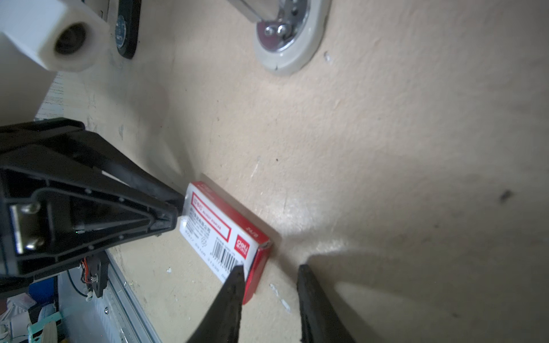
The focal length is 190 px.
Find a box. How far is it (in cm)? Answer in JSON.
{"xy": [227, 241], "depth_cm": 11.5}
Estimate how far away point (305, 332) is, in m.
0.084
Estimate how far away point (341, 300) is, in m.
0.088
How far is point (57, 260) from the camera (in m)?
0.106
